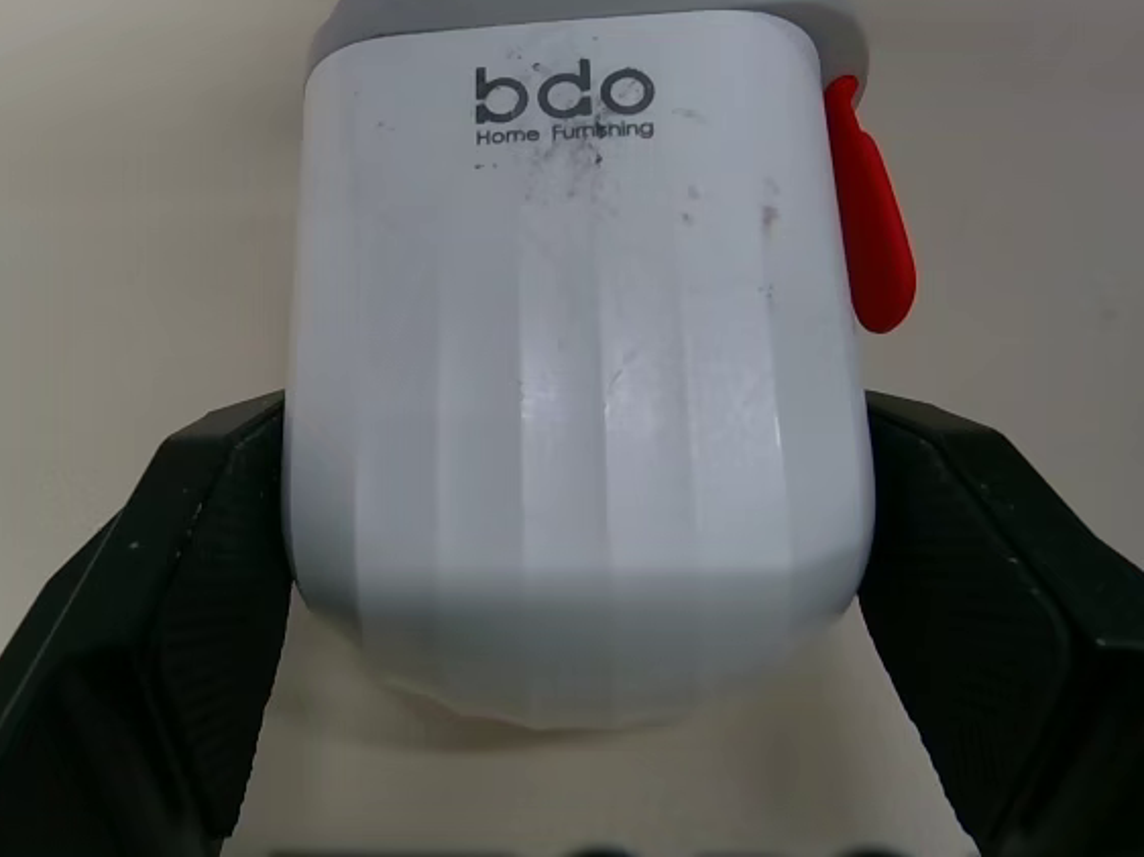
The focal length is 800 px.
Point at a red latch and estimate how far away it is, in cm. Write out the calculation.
Pixel: (880, 255)
Edge pixels: (854, 77), (890, 329)
Size in the image = sqrt((890 - 854)^2 + (329 - 77)^2) = 255 px
True size ≈ 3.1 cm
Depth = focal length * true size / size in the image = 800 * 3.1 / 255 = 9.7 cm
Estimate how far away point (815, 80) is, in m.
0.087
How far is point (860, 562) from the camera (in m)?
0.073
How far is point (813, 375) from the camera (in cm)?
7.3
